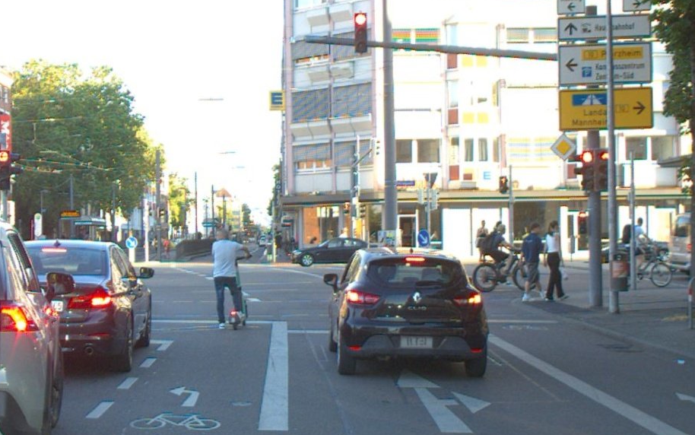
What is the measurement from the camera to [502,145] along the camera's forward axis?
2788 inches

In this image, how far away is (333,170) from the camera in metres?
71.6

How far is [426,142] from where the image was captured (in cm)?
7373

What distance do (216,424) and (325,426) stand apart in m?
0.95

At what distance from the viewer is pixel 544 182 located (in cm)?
7110

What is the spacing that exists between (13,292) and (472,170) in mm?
64045

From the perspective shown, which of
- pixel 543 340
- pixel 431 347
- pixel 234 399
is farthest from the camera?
pixel 543 340

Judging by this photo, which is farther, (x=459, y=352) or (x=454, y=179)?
(x=454, y=179)

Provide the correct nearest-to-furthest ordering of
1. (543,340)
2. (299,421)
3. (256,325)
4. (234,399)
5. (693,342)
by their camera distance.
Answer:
(299,421)
(234,399)
(693,342)
(543,340)
(256,325)

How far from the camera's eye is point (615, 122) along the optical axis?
2667 cm

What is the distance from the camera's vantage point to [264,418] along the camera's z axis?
10.9 meters

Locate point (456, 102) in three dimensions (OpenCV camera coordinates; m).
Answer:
(6.13, -6.21, 70.17)

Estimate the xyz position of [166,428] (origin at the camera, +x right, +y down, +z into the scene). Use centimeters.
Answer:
(-153, 170, 1029)

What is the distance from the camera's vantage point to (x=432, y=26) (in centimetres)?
7017

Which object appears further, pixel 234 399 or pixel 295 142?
pixel 295 142

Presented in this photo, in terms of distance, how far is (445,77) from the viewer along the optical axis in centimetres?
7039

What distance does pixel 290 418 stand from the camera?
35.9ft

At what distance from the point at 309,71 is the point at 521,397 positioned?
198ft

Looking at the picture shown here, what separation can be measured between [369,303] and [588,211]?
64933 mm

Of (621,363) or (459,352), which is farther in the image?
(621,363)

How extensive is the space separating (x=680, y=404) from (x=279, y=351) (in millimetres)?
6262

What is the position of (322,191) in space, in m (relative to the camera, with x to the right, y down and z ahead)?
(-1.49, -1.45, 72.31)

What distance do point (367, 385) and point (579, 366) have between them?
3.58 m
